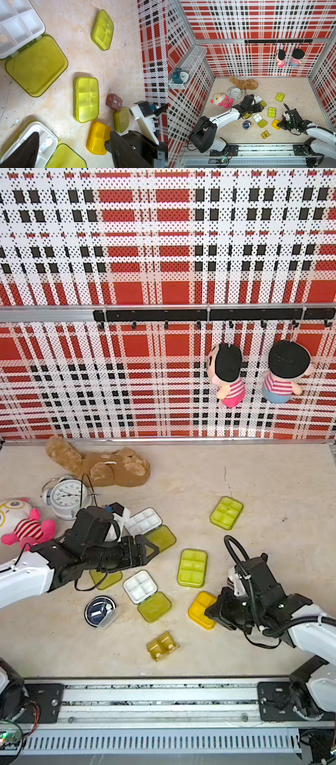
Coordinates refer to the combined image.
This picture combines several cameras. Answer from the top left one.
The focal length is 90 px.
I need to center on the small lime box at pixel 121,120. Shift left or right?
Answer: Right
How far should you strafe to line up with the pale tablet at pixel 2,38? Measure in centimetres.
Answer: Left: 9.7 cm
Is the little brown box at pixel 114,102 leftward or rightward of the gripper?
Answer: Right
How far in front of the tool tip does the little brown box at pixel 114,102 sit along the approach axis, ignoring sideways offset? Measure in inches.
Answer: Approximately 6.5 in
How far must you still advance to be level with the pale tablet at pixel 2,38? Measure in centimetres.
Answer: Approximately 7.8 cm
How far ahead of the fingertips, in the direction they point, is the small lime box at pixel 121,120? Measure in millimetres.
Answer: Approximately 162 mm
